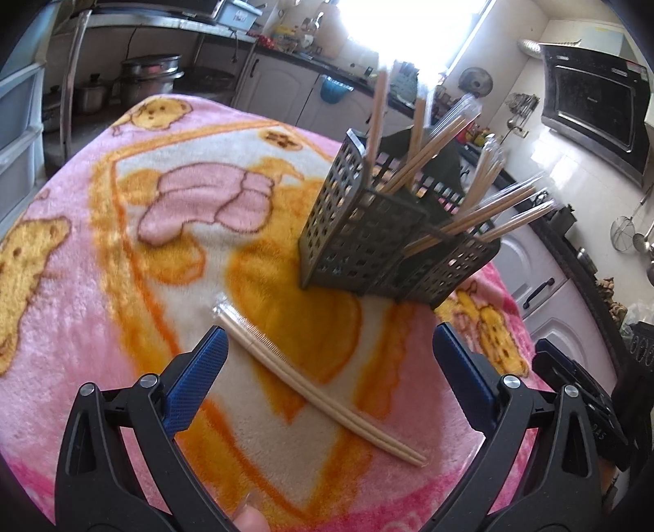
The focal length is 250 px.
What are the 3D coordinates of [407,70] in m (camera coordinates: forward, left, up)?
(1.465, -0.630, 1.470)

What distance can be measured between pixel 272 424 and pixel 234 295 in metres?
0.097

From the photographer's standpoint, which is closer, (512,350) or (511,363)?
(511,363)

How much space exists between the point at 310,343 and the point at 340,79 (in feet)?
4.743

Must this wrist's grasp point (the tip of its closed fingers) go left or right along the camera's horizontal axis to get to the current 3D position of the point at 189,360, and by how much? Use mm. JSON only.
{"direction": "left", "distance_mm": 50}

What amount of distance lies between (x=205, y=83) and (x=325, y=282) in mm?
1268

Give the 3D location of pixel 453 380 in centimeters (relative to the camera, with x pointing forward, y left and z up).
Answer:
(8.4, -5.1, -4.8)

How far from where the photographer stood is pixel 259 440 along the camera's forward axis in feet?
0.387

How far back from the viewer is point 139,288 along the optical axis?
14.5 cm

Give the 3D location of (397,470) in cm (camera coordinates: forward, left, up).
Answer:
(13.1, -5.2, -15.2)

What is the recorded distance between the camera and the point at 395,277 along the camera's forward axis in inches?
9.46

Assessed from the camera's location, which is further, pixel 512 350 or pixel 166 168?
pixel 512 350

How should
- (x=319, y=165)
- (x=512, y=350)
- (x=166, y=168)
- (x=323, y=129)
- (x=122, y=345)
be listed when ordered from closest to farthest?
(x=122, y=345) → (x=166, y=168) → (x=512, y=350) → (x=319, y=165) → (x=323, y=129)

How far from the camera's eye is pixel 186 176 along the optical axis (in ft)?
0.808

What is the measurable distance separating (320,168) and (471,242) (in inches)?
11.25

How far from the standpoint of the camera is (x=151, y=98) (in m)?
0.338

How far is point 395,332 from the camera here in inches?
8.93

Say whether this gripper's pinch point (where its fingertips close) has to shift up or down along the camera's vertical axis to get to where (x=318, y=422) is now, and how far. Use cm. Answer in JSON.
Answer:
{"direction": "down", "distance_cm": 7.1}

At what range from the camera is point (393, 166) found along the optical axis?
0.711ft

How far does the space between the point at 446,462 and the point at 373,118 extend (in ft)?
0.862

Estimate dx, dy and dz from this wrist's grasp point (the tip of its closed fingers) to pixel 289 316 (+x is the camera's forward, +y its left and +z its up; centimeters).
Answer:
(6.0, 2.8, -0.8)

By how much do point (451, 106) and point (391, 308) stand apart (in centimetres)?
201.4

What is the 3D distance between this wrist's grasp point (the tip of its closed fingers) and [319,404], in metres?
0.063

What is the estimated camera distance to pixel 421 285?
24.6cm

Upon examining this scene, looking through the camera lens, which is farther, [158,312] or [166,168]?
[166,168]

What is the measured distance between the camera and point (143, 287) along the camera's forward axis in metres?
0.147

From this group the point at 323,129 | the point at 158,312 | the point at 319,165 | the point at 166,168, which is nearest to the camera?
the point at 158,312
